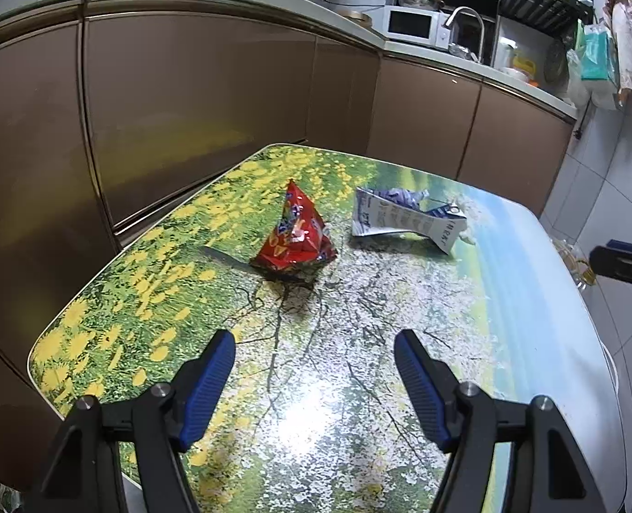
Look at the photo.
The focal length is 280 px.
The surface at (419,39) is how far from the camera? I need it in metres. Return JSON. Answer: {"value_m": 1.204}
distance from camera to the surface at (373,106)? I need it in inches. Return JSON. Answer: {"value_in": 44.4}
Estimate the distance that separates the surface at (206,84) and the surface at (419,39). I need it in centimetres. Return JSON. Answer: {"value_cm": 151.6}
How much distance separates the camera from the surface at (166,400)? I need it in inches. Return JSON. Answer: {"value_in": 2.6}
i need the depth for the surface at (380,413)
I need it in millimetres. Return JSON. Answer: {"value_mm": 161}
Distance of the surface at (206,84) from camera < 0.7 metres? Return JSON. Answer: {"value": true}
